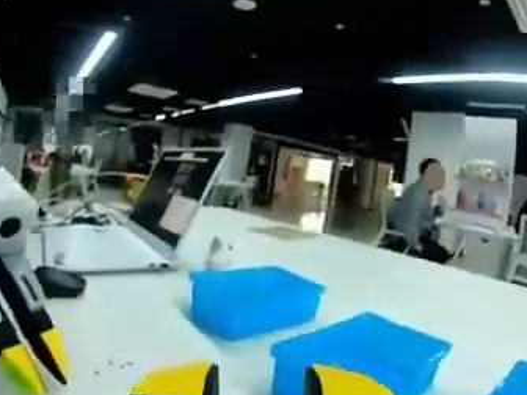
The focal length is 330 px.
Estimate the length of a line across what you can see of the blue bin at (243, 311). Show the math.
True span: about 18.4 cm
Opposite edges: (191, 307), (321, 297)
Span in pixels = sqrt((321 - 191)^2 + (307 - 297)^2) = 130 px
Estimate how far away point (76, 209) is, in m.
1.038
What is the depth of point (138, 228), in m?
0.800
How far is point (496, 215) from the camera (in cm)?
303.5
